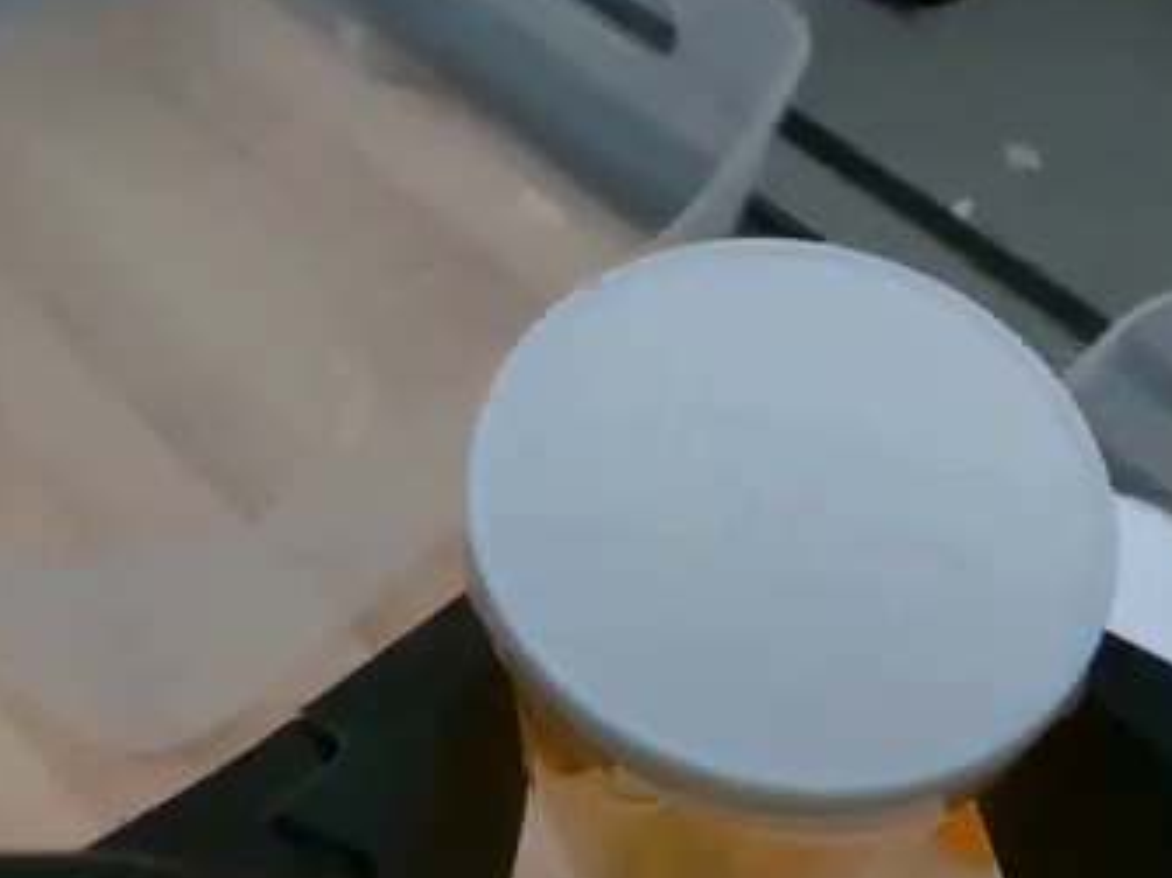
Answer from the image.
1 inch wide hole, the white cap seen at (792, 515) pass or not nope
